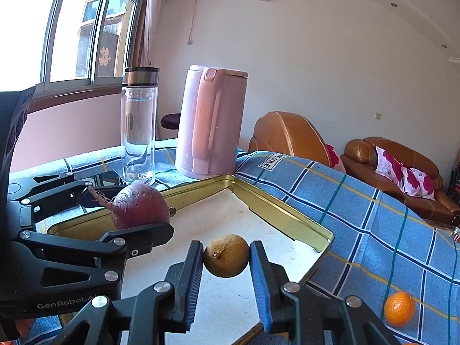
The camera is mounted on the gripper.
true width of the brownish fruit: 2.7 cm.
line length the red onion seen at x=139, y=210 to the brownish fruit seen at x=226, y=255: 7.2 cm.
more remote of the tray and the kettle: The kettle.
